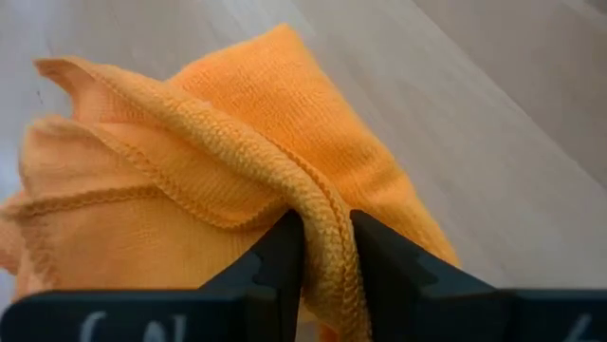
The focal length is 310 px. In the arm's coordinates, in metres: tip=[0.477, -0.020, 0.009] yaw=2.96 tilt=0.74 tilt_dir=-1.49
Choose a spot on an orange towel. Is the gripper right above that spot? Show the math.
Orange towel: at (321, 203)
Going straight down, the gripper lands at: (334, 223)
Gap right in the image ≈ -0.001 m
Gap up in the image ≈ 0.003 m
Image right, in the arm's axes = (cos(yaw), sin(yaw)) = (cos(2.96), sin(2.96)) = (-0.984, 0.181)
Image up, in the arm's axes = (-sin(yaw), cos(yaw)) = (-0.181, -0.984)
Move = gap right × image right + gap up × image up = -0.001 × (-0.984, 0.181) + 0.003 × (-0.181, -0.984) = (0.000, -0.003) m
Goal = tip + move = (0.477, -0.020) + (0.000, -0.003) = (0.477, -0.023) m
Distance to move = √(0.000² + (-0.003)²) = 0.003 m
Lined up (within 0.02 m)? 0.003 < 0.02, so yes
